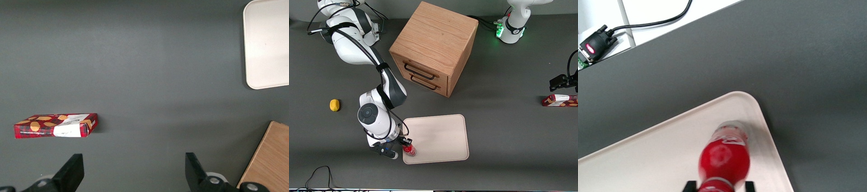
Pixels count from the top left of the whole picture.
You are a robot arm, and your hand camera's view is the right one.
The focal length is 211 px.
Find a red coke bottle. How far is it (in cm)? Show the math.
Position in the image: (724, 161)
Endpoints: (698, 168), (741, 184)
Size in the image = √((741 - 698)² + (184 - 168)²) = 46 px
Physical size ≈ 3.9 cm
Depth = focal length × physical size / size in the image = 211 × 3.9 / 46 = 17.9 cm
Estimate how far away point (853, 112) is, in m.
0.286
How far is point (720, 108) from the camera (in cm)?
31.9
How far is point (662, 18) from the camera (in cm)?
35.1
